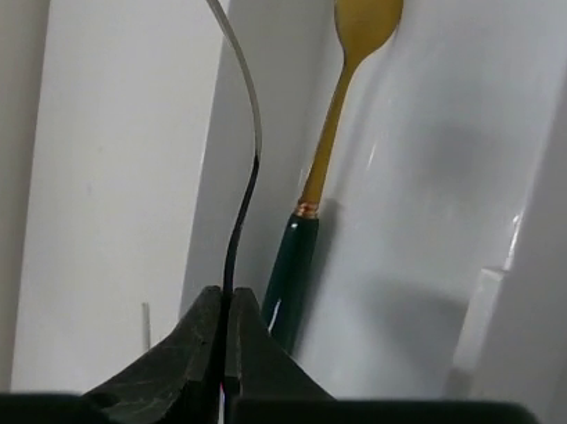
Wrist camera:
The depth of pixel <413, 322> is 15.5 centimetres.
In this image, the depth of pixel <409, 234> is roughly 15.8 centimetres.
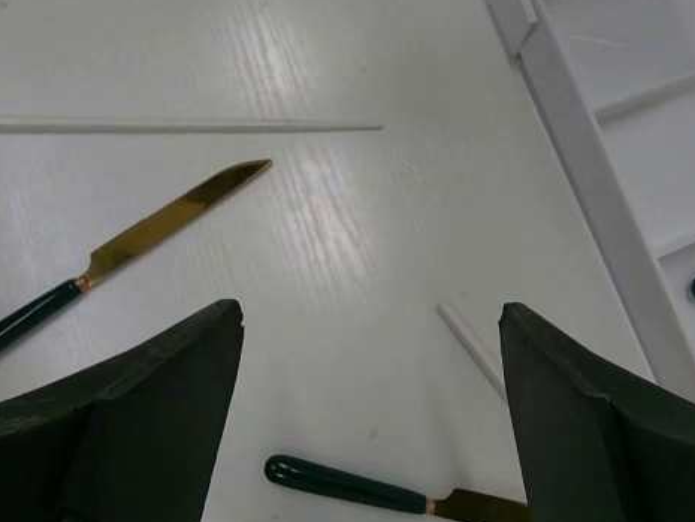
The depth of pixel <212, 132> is 32.0 centimetres.
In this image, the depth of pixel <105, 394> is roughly 9.0 centimetres.
